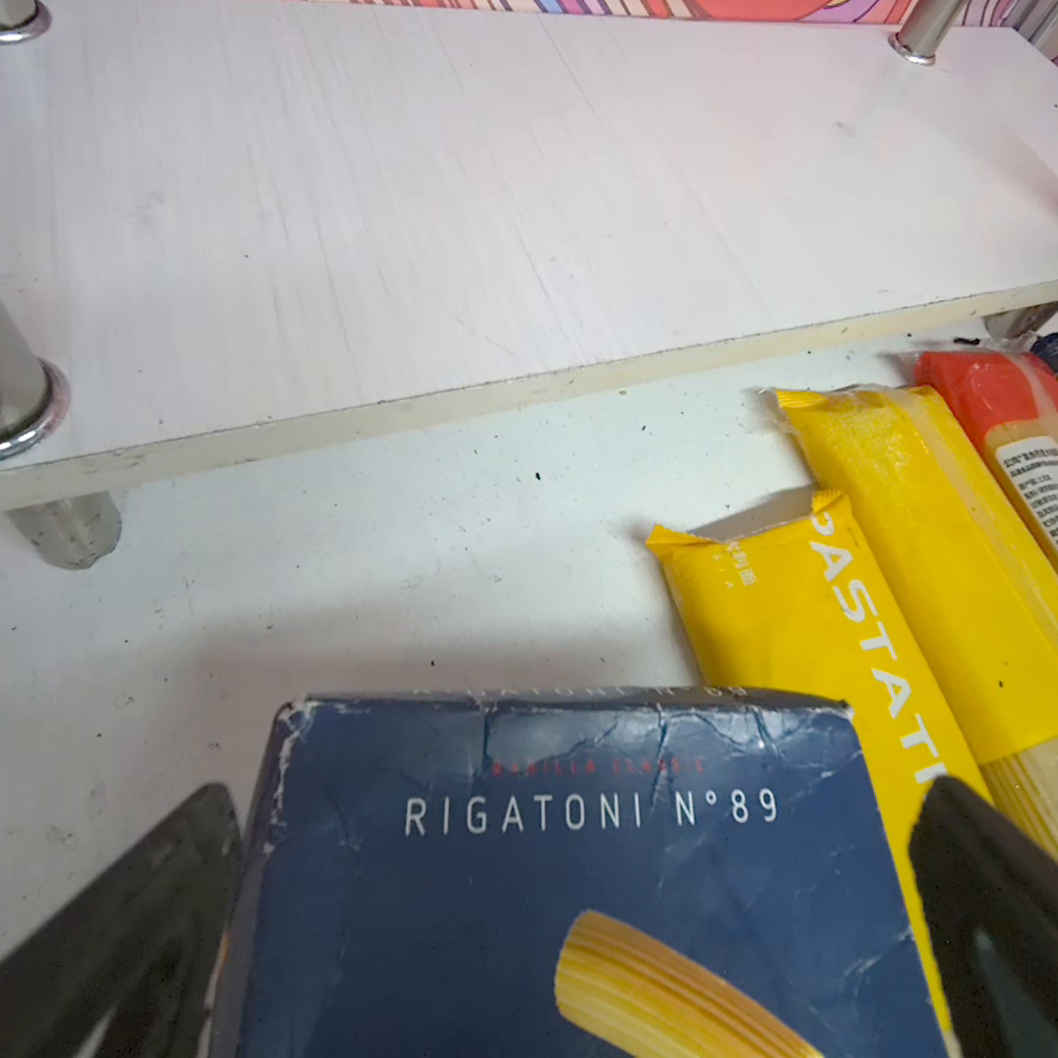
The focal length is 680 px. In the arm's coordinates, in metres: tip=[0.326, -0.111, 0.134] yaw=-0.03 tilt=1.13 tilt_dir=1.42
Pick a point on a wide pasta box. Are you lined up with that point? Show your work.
Wide pasta box: at (589, 870)
Spot straight below the gripper: (498, 883)
Offset right in the picture: about 0.019 m
Offset up in the picture: about 0.003 m
Picture right, in the arm's axes = (cos(yaw), sin(yaw)) = (cos(-0.03), sin(-0.03)) = (1.000, -0.030)
Picture up, in the arm's axes = (-sin(yaw), cos(yaw)) = (0.030, 1.000)
Move = offset right * picture right + offset up * picture up = 0.019 * (1.000, -0.030) + 0.003 * (0.030, 1.000) = (0.019, 0.002) m
Target = tip + move = (0.326, -0.111) + (0.019, 0.002) = (0.345, -0.109) m
Length of the move = sqrt(0.019^2 + 0.002^2) = 0.019 m
Lined up (within 0.02 m)? 0.019 < 0.02, so yes
